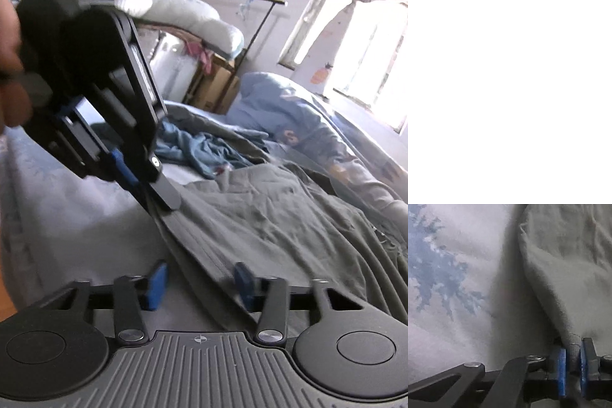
- depth of the spot at x=592, y=232: 237 mm
- depth to the spot at x=514, y=275: 179 mm
- distant one of the spot at x=503, y=386, the spot at x=439, y=327: the spot at x=439, y=327
